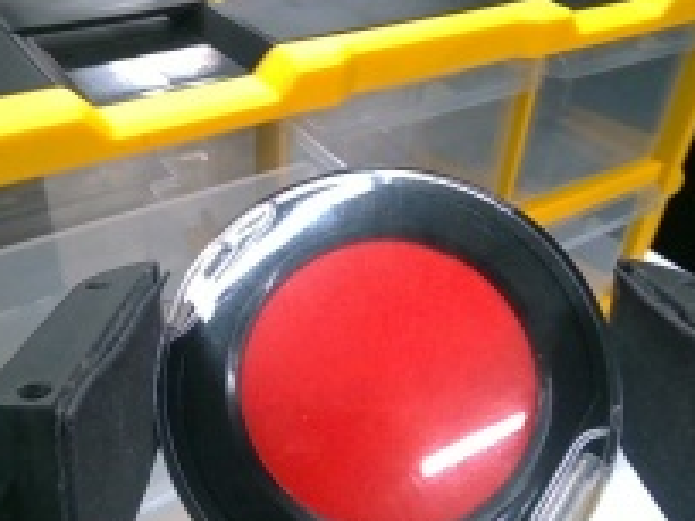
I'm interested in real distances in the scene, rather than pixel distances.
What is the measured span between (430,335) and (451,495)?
18 mm

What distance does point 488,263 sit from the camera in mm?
87

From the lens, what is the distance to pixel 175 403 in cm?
8.1

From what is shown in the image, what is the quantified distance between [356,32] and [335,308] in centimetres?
18.6

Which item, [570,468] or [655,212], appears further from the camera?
[655,212]

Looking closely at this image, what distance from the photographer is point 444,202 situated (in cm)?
8.8

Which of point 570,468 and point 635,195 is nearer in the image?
point 570,468

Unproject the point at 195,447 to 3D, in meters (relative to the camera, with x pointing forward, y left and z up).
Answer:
(0.080, 0.017, -0.020)

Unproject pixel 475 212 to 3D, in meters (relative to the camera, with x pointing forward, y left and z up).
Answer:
(0.088, -0.015, 0.006)

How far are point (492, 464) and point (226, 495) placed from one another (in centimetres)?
2.9

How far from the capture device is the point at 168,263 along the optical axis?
0.211m

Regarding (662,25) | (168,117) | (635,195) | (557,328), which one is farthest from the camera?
(635,195)

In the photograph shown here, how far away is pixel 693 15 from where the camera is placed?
0.342m

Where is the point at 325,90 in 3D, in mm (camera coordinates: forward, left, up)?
(235, 7, 54)

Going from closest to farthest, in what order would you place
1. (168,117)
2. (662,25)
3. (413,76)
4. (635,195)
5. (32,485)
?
(32,485)
(168,117)
(413,76)
(662,25)
(635,195)

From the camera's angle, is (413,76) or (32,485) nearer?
(32,485)

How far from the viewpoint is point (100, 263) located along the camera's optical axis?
0.648ft

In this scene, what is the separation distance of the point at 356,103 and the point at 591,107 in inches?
6.11

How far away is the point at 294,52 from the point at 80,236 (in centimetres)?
8.9

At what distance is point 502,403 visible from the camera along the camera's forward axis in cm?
8.4

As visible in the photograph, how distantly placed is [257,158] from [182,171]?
25mm

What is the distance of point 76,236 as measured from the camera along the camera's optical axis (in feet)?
0.622

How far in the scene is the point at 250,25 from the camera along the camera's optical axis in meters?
0.248
